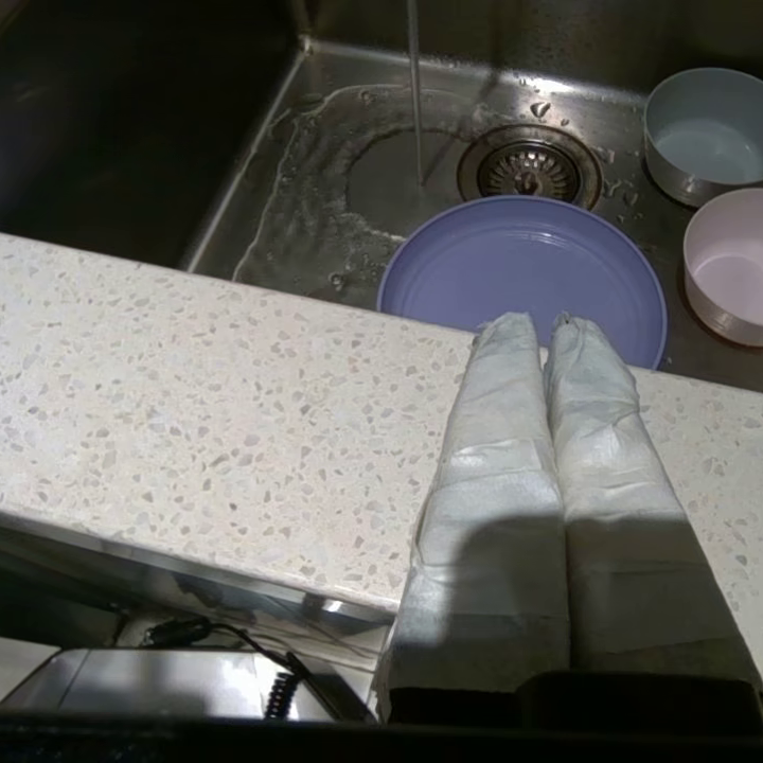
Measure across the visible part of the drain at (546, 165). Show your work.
Actual size ≈ 11.5 cm
Opposite edges: (461, 159), (599, 169)
Apparent size = √((599 − 461)² + (169 − 159)²) = 138 px
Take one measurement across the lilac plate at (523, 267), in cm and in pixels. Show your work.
Actual size ≈ 19.0 cm
Opposite edges: (403, 243), (663, 297)
Apparent size = √((663 − 403)² + (297 − 243)²) = 266 px
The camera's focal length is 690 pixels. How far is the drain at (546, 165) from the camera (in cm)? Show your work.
Depth = focal length × actual size ÷ apparent size = 690 × 11.5 ÷ 138 = 57.5 cm
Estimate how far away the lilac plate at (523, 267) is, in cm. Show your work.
Depth = focal length × actual size ÷ apparent size = 690 × 19.0 ÷ 266 = 49.3 cm
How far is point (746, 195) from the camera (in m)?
0.494
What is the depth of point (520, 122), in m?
0.587
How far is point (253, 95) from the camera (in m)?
0.569
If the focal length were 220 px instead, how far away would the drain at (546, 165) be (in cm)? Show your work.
Depth = focal length × actual size ÷ apparent size = 220 × 11.5 ÷ 138 = 18.3 cm
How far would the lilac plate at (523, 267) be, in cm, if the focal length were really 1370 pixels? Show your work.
Depth = focal length × actual size ÷ apparent size = 1370 × 19.0 ÷ 266 = 97.9 cm
